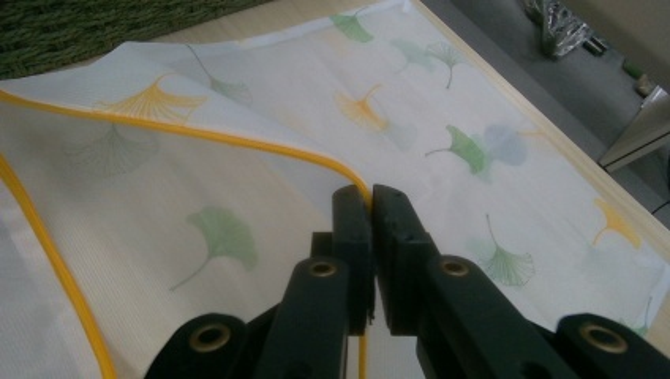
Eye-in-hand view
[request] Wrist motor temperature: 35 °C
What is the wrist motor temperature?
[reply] 35 °C
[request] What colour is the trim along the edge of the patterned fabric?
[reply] The trim is yellow-orange.
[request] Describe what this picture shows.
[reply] A black gripper pinches the edge of a pale, leaf-patterned cloth lying on a light wooden surface, with a dark green textured material at the top left and a grey floor at the top right.
[request] Answer this for the image: the spot at pixel column 378, row 46 closer to the camera than the spot seen at column 237, row 158?
[reply] no
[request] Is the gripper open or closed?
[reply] The gripper is closed, with its fingers pinched around the edge of the fabric.
